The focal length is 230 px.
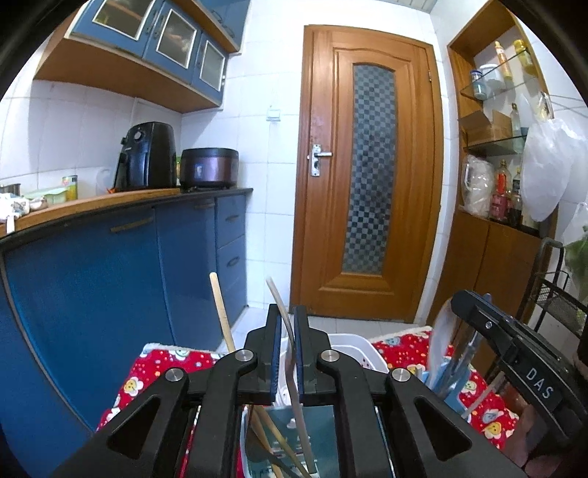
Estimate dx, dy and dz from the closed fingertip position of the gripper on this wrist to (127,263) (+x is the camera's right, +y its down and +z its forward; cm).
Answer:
(-40.9, -0.7, 33.7)

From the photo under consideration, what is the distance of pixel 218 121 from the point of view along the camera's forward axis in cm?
119.9

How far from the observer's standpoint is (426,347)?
342 mm

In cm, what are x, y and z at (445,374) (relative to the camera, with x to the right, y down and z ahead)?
(14.2, 11.1, 14.8)

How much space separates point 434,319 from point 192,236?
1336 millimetres

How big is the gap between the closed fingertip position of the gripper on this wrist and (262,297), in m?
1.394

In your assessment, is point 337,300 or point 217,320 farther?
point 337,300

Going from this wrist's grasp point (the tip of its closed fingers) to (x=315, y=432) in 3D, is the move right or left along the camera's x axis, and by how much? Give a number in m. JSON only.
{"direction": "right", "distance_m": 0.020}

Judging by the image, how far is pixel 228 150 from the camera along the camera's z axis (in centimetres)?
100.4

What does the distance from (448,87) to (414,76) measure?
0.788 feet

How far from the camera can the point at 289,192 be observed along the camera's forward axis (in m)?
1.270

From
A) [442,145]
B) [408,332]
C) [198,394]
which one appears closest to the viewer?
[198,394]

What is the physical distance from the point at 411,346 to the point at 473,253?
31.26 inches

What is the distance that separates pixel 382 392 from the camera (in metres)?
0.064

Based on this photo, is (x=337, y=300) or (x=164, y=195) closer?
(x=164, y=195)

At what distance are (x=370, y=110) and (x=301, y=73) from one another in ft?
1.522

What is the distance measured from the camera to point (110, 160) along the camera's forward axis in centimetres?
74.8

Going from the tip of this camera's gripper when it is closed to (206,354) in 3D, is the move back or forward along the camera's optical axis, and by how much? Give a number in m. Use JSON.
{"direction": "forward", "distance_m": 0.190}

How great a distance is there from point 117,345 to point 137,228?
12.30 inches

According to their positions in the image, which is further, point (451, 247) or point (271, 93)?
point (271, 93)

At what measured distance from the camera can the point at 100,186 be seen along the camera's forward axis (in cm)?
72.4

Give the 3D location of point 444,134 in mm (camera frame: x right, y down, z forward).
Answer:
(934, -704, 992)

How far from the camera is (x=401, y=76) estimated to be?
930 mm

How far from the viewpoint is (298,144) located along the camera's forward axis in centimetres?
116.0

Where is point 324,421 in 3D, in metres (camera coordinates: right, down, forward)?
(0.027, 0.129, 0.136)

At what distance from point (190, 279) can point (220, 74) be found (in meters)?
1.211

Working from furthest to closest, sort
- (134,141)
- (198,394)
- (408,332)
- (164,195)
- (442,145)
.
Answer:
1. (442,145)
2. (134,141)
3. (164,195)
4. (408,332)
5. (198,394)
